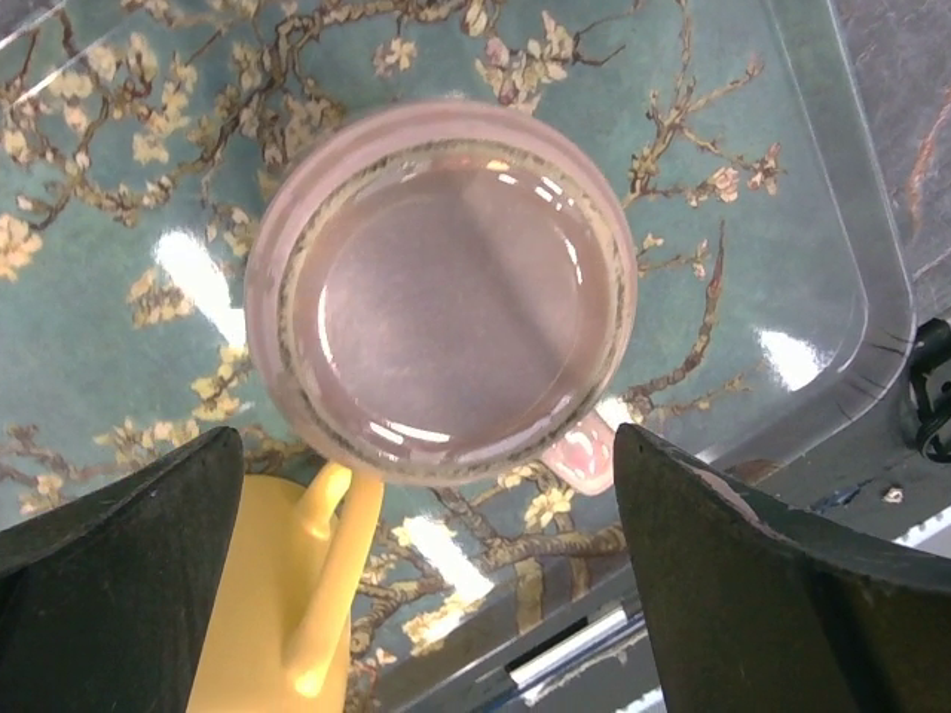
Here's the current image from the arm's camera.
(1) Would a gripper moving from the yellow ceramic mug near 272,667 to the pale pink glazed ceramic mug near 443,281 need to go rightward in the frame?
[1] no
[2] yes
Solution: 2
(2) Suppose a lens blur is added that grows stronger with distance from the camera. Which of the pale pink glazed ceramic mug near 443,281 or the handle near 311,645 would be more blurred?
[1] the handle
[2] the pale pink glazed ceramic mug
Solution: 1
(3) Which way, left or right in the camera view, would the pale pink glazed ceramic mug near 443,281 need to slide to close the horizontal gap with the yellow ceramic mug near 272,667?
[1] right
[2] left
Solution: 2
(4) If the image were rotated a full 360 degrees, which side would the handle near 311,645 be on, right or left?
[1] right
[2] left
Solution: 2
